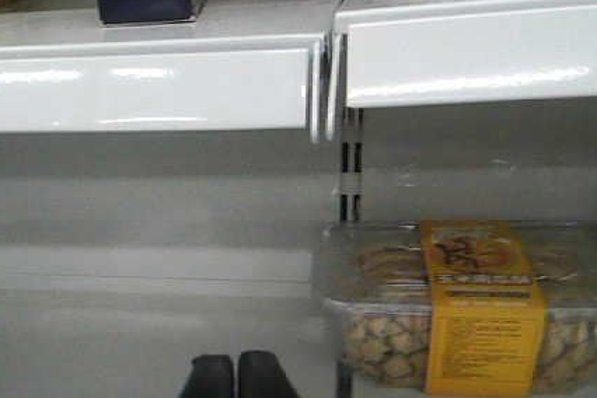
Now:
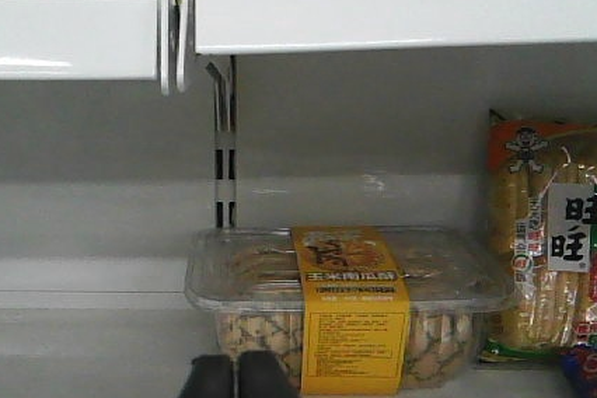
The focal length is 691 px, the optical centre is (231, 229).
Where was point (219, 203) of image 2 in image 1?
[343, 196]
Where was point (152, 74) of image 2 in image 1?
[301, 123]
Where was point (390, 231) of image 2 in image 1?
[523, 227]
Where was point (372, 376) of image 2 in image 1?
[502, 380]
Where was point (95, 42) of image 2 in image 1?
[249, 95]
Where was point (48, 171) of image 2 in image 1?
[176, 165]
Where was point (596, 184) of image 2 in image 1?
out of view
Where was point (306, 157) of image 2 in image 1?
[434, 150]
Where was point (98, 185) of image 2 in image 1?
[224, 179]
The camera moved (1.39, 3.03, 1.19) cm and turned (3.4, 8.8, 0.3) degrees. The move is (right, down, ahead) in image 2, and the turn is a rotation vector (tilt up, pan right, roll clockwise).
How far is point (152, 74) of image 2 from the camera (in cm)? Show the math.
Match in image 1: (301, 123)
Lens distortion: small
With the camera's turn undone = (301, 123) rotated by (-3.4, -8.8, -0.3) degrees = (194, 165)
Disparity in y = 165 - 74 = 91 px
Pixels from centre = 165 - 229 = -64 px
Depth = (focal length * move down - pixels from centre * move ahead) / disparity = (691 * 3.03 - (-64) * 1.19) / 91 = (2093.73 - (-76.16)) / 91 = 2169.89 / 91 = 23.8 cm
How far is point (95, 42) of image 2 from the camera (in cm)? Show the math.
Match in image 1: (249, 95)
Lens distortion: small
With the camera's turn undone = (249, 95) rotated by (-3.4, -8.8, -0.3) degrees = (142, 136)
Disparity in y = 136 - 42 = 94 px
Pixels from centre = 136 - 229 = -93 px
Depth = (focal length * move down - pixels from centre * move ahead) / disparity = (691 * 3.03 - (-93) * 1.19) / 94 = (2093.73 - (-110.67)) / 94 = 2204.4 / 94 = 23.5 cm
